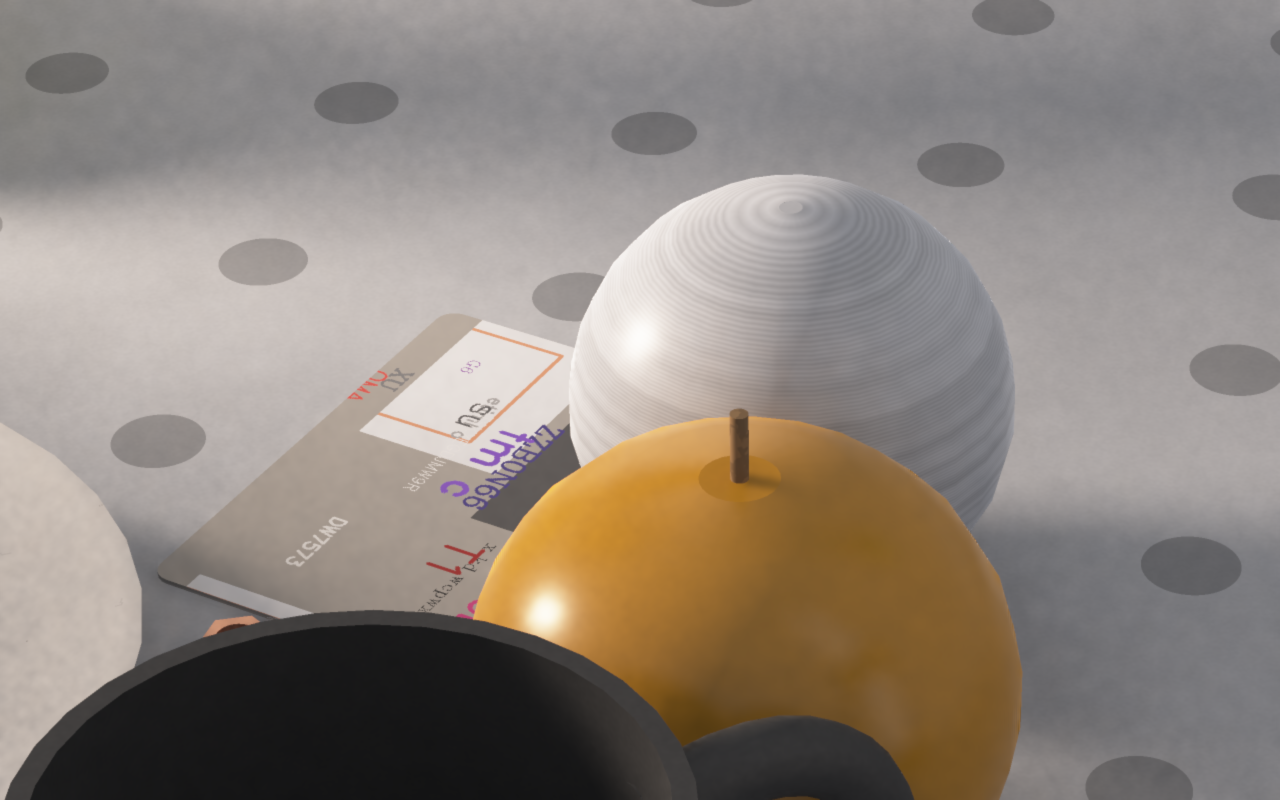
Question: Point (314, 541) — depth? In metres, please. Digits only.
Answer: 0.683

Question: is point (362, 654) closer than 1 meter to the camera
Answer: Yep

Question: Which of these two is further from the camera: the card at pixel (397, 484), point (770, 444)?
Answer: card at pixel (397, 484)

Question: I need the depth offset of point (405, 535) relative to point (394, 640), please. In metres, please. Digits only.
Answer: 0.145

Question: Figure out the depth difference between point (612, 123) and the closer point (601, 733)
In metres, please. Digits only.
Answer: 0.260

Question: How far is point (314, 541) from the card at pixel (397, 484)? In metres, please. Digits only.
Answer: 0.019

